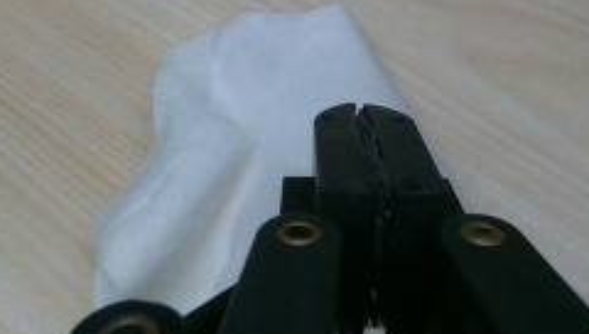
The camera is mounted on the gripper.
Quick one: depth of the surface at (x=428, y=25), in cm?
16.4 cm
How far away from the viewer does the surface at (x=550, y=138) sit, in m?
0.147 m
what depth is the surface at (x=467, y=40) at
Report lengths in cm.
16.1 cm
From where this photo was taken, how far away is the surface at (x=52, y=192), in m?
0.151 m
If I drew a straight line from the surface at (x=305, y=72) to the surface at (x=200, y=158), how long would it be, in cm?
3.3 cm
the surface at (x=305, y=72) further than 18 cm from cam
nope
